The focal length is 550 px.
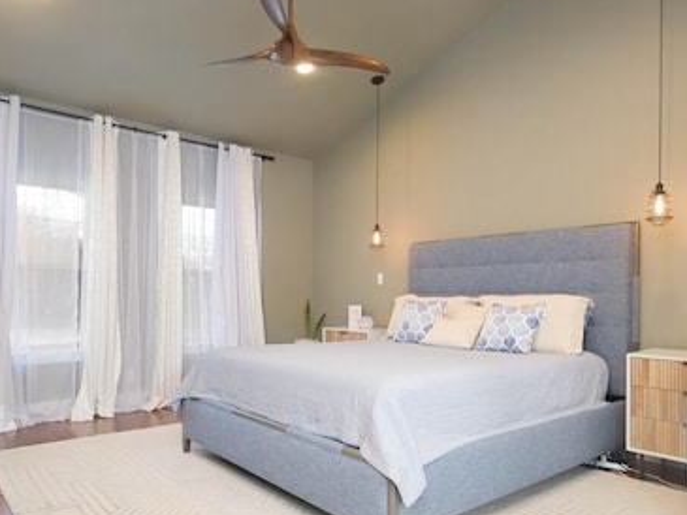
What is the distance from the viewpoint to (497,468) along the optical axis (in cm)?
263

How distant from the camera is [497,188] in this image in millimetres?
4646

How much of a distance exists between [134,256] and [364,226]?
228cm

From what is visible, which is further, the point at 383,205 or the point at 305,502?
the point at 383,205

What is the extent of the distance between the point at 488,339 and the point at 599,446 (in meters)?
0.97

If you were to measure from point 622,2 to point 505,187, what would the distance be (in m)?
1.54

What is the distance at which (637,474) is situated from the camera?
3259 mm

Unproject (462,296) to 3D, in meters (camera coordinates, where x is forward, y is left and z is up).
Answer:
(4.61, -1.02, -0.34)

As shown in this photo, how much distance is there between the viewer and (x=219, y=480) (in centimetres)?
326

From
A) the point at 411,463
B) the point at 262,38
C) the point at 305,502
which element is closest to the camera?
the point at 411,463

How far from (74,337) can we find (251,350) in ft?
7.33

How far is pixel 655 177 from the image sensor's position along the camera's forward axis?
3696mm

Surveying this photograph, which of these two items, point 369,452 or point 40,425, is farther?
point 40,425

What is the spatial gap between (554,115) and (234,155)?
324 cm

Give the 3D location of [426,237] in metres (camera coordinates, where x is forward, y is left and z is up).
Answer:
(5.23, -0.81, 0.18)

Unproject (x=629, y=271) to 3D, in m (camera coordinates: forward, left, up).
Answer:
(3.68, -2.00, -0.10)

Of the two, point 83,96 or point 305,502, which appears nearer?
point 305,502

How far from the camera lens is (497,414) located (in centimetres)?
271

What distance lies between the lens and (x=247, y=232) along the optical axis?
19.5ft

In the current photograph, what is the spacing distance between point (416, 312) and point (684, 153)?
7.14 ft

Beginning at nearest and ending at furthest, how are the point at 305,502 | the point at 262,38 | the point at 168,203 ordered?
the point at 305,502 < the point at 262,38 < the point at 168,203

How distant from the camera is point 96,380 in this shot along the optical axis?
4.97m

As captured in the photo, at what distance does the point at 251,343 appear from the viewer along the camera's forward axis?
5.90 metres
